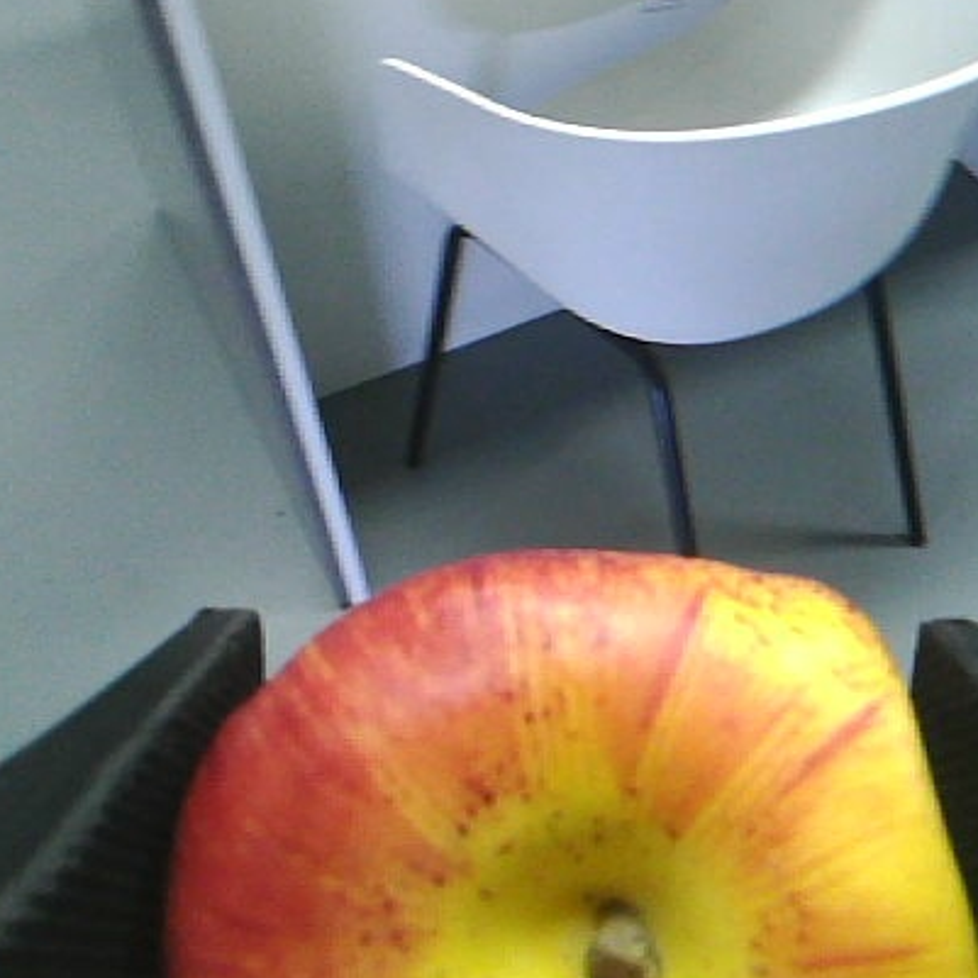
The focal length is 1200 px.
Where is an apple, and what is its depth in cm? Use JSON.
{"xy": [576, 771], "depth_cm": 9.6}
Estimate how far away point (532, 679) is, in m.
0.098
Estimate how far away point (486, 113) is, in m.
0.843
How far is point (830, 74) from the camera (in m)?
1.247
